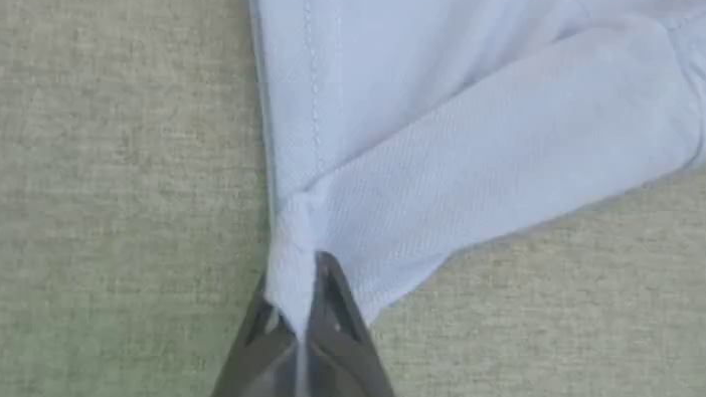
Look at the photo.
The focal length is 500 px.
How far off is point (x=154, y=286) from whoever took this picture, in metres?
0.105
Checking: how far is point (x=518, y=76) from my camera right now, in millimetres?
142
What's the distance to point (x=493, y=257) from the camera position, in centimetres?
13.6
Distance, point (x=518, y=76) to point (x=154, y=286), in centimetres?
10.9
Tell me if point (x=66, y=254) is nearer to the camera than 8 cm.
No.
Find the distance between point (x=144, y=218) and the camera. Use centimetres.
10.8
